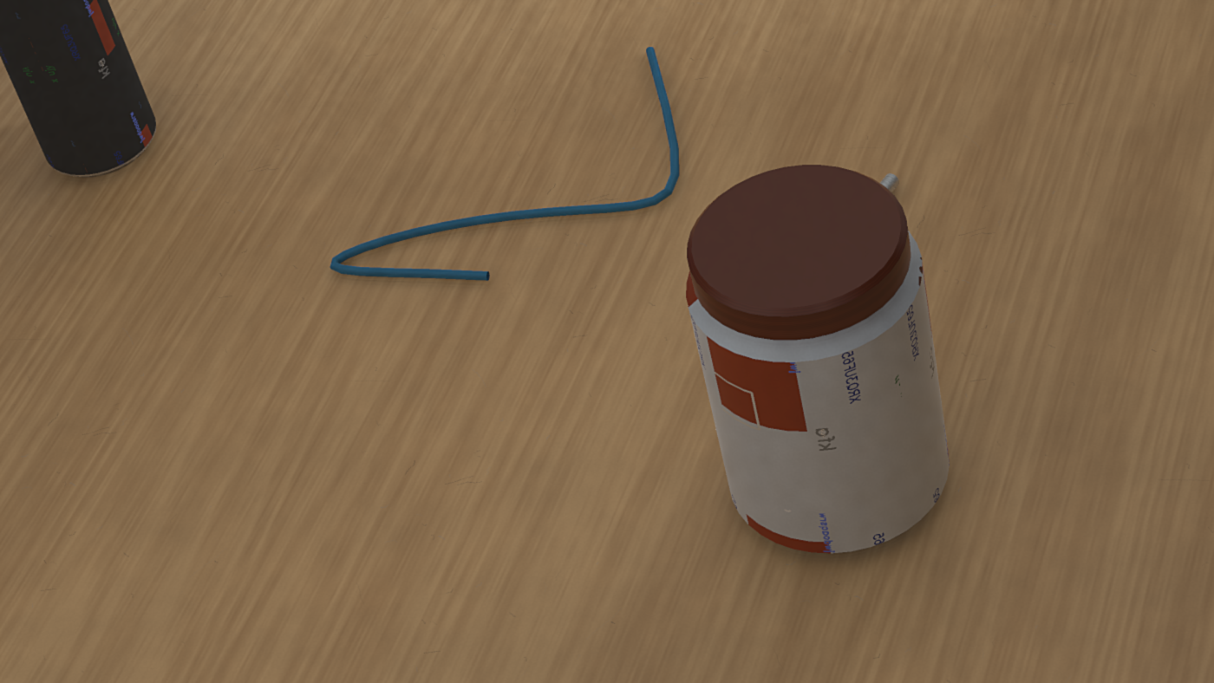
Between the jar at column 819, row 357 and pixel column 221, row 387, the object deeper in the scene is pixel column 221, row 387.
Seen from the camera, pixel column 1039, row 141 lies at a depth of 105.0 centimeters.
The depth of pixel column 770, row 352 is 84.0 centimeters.
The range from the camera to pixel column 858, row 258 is 83.8 centimeters.
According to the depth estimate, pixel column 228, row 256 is 109.5 centimeters from the camera.
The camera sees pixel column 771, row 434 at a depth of 86.8 centimeters.
